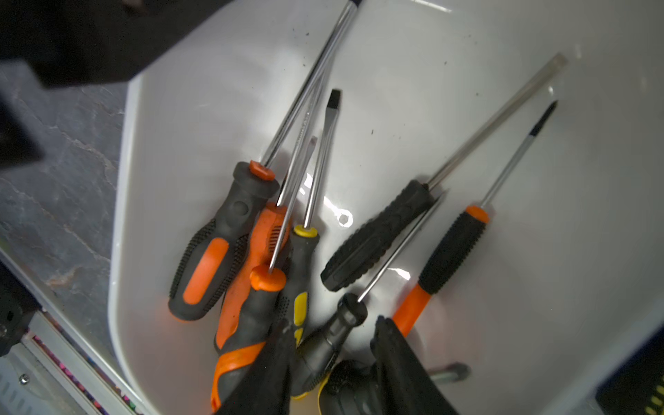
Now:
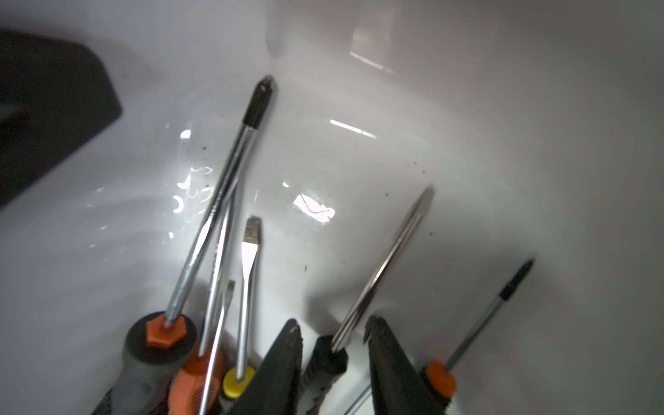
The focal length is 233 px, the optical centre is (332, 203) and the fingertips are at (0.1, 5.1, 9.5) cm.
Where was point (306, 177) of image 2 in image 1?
[378, 62]
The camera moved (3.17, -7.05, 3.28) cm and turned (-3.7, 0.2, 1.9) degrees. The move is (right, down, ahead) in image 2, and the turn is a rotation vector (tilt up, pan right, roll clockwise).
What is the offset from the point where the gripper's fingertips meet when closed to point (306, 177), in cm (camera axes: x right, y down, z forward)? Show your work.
In image 1: (378, 62)
Lens distortion: small, but non-square pixels can throw off triangulation
Estimated depth ≈ 8.8 cm
Right of the camera = (x - centre x) * depth / focal length = (306 - 332) * 8.8 / 233 = -1.0 cm
Down from the camera = (y - centre y) * depth / focal length = (177 - 203) * 8.8 / 233 = -1.0 cm
Offset = (right, down, depth) - fingertips = (-1.0, -1.0, 8.8) - (0.1, 5.1, 9.5) = (-1.1, -6.1, -0.7) cm
Between the fingers? no
